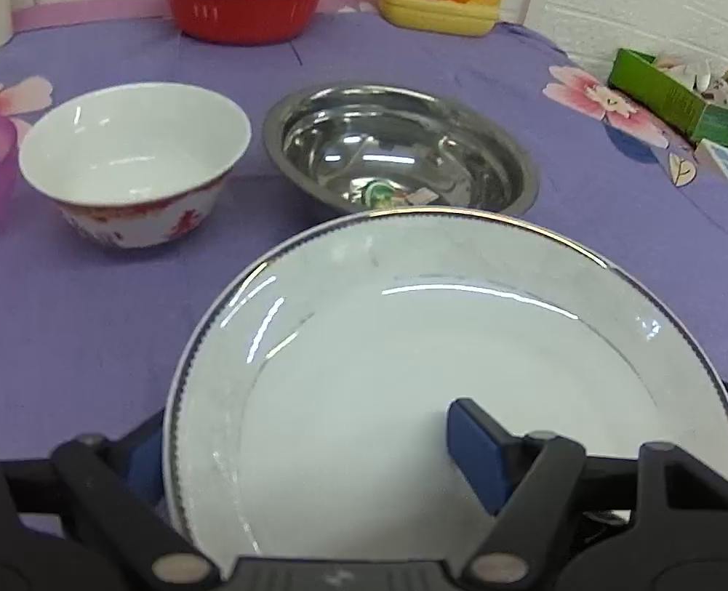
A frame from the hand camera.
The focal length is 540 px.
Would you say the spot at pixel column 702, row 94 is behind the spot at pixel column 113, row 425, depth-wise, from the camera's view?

yes

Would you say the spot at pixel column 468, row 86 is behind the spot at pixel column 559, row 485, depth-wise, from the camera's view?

yes

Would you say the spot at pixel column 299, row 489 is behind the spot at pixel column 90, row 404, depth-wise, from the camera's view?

no

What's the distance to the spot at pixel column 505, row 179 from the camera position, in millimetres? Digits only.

278

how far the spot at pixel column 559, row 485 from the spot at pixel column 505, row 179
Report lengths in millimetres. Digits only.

221

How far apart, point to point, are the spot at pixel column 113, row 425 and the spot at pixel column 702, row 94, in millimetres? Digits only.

905

